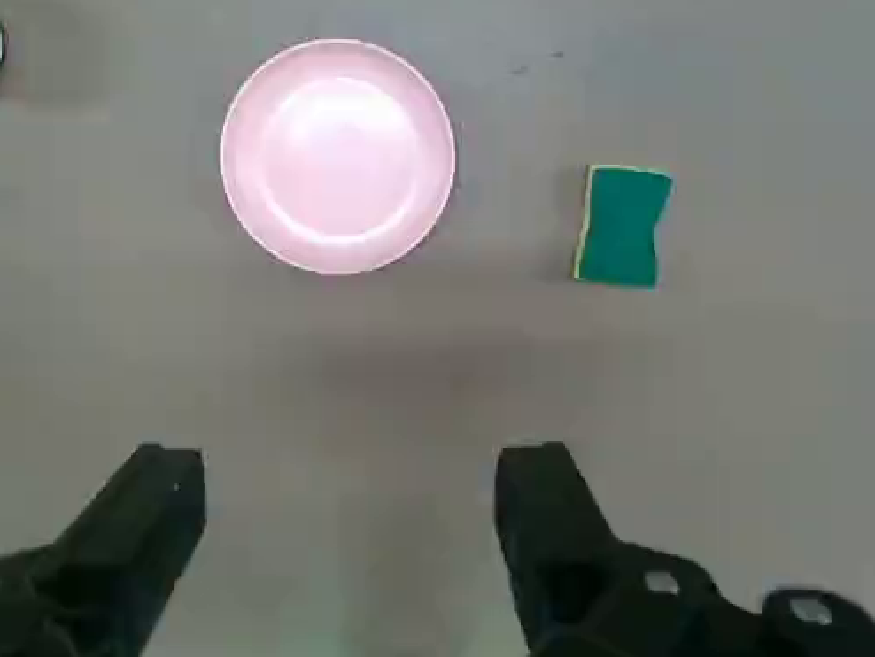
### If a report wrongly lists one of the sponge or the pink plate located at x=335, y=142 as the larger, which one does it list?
the sponge

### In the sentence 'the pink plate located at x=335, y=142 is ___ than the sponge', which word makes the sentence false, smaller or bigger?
smaller

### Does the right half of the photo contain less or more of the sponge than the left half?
more

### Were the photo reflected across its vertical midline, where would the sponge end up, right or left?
left

